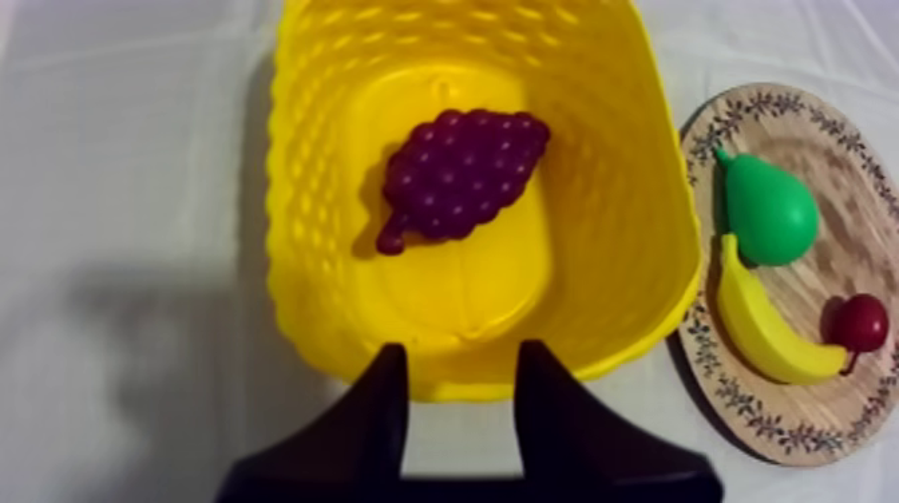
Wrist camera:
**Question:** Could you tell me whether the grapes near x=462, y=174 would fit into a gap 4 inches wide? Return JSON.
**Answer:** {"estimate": true}

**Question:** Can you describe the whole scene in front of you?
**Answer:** A yellow basket with a toy bunch of purple grapes inside sits on a white cloth. To its right is an oval wooden plate with a decorated rim, holding a green pear-shaped toy, a toy banana and a small dark red toy fruit.

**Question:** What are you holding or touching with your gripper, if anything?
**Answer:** Nothing; the gripper is open and empty.

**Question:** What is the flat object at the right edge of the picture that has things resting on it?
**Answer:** It is an oval wooden plate with a leafy pattern around its rim.

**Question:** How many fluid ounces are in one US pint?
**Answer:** 16 US fluid ounces

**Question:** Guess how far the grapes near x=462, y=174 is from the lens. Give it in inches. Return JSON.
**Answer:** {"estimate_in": 11.0}

